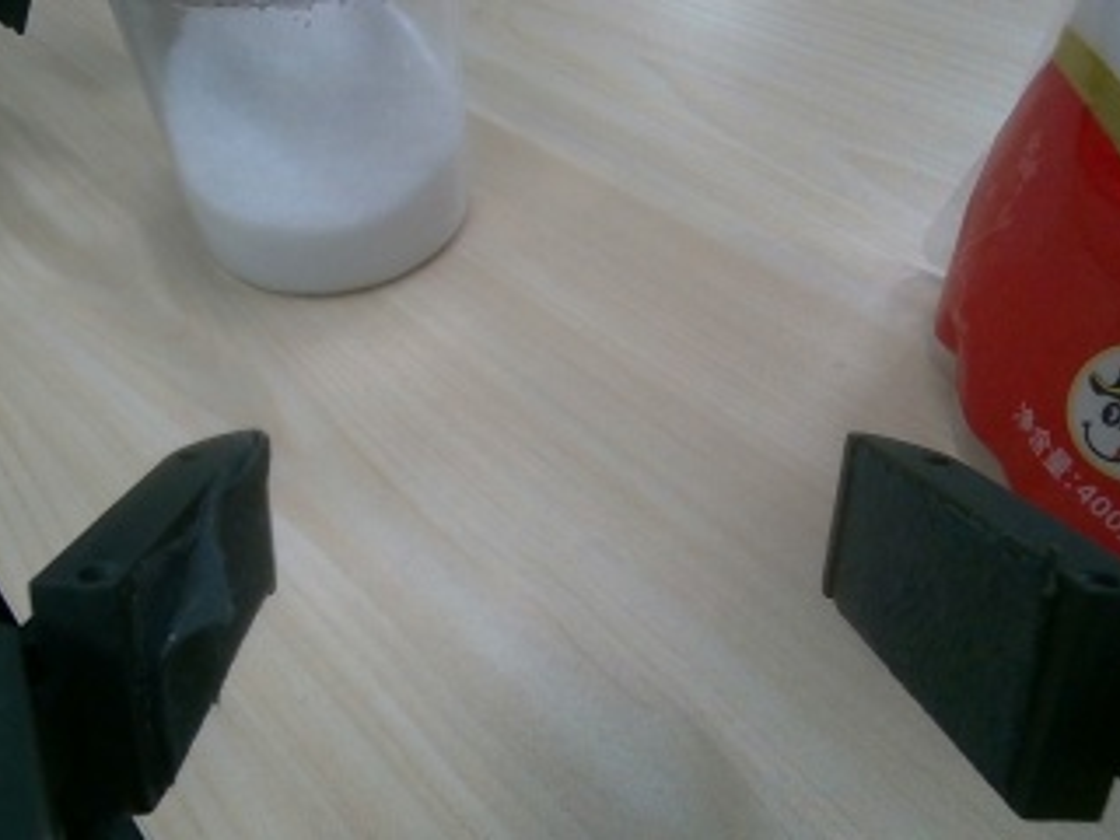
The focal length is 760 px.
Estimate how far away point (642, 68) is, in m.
0.277
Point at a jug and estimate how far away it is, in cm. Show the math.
Pixel: (306, 141)
Edges: (169, 147), (460, 147)
Span in the image = 460 - 169 = 291 px
Real span ≈ 7.1 cm
Distance from the camera = focal length × real span / span in the image = 760 × 7.1 / 291 = 18.5 cm
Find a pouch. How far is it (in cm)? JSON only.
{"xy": [1097, 281], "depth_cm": 12.8}
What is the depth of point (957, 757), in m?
0.128
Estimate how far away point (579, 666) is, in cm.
13.9
